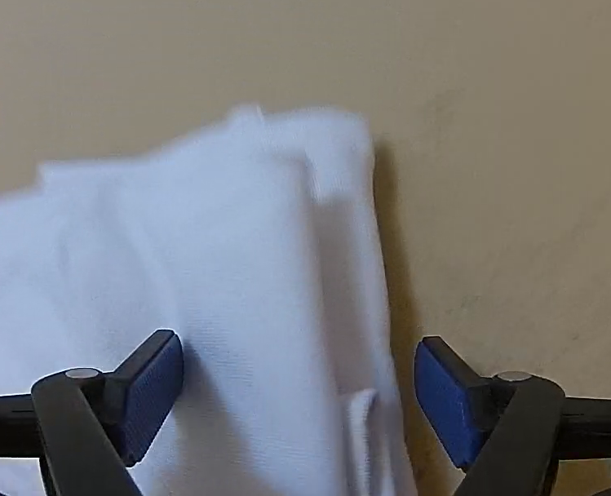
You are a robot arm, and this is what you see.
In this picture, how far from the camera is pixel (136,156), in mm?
307 mm.

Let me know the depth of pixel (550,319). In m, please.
0.184 m.

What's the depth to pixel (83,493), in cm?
6.5 cm.

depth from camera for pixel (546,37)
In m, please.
0.221 m.

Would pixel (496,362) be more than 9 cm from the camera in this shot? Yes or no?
Yes.

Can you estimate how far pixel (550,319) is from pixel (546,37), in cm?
11.4 cm.

